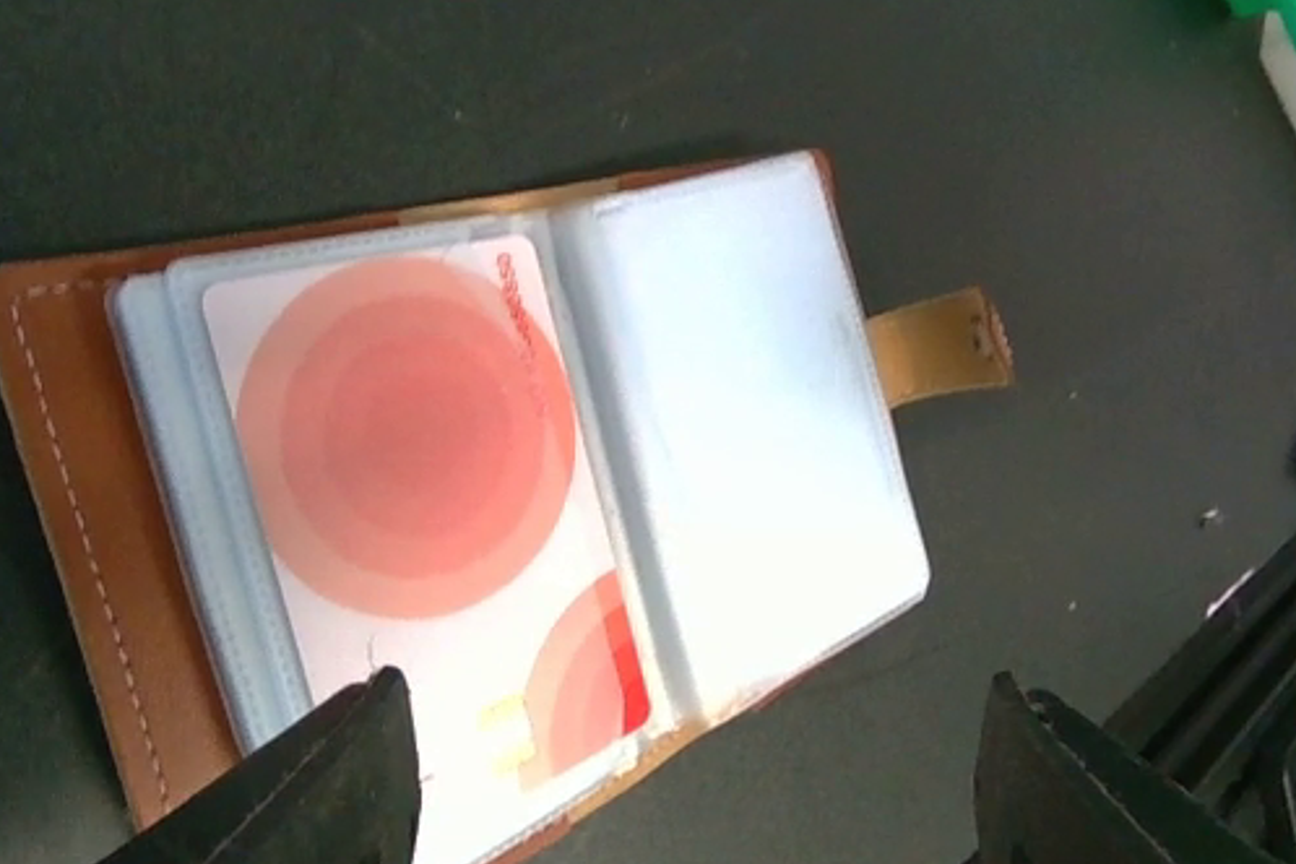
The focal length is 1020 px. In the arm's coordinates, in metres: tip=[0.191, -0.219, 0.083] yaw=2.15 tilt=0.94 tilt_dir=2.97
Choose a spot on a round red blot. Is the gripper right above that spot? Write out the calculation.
Round red blot: at (404, 409)
Where the gripper would land: (351, 676)
Offset right in the image ≈ 0.000 m
Offset up in the image ≈ 0.039 m
Image right, in the arm's axes = (cos(yaw), sin(yaw)) = (cos(2.15), sin(2.15)) = (-0.547, 0.837)
Image up, in the arm's axes = (-sin(yaw), cos(yaw)) = (-0.837, -0.547)
Move = offset right × image right + offset up × image up = 0.000 × (-0.547, 0.837) + 0.039 × (-0.837, -0.547) = (-0.033, -0.021) m
Target = tip + move = (0.191, -0.219) + (-0.033, -0.021) = (0.158, -0.240) m
Length of the move = √((-0.033)² + (-0.021)²) = 0.039 m
Lined up (within 0.02 m)? 0.039 ≥ 0.02, so no
